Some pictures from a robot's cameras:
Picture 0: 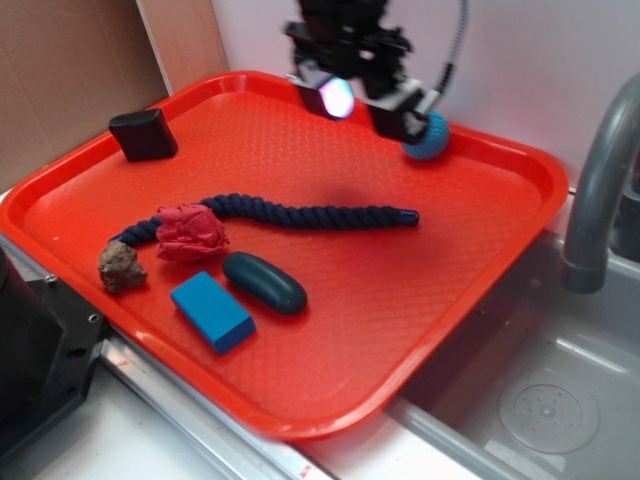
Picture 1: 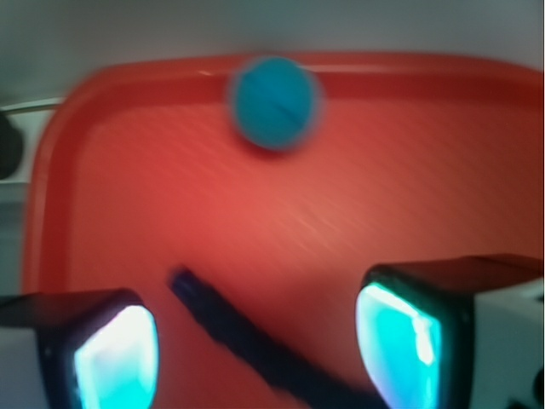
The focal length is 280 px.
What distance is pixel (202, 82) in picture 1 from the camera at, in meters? Approx. 0.142 m
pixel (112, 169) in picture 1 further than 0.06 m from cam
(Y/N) Y
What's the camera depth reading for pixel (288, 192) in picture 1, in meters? Approx. 0.137 m
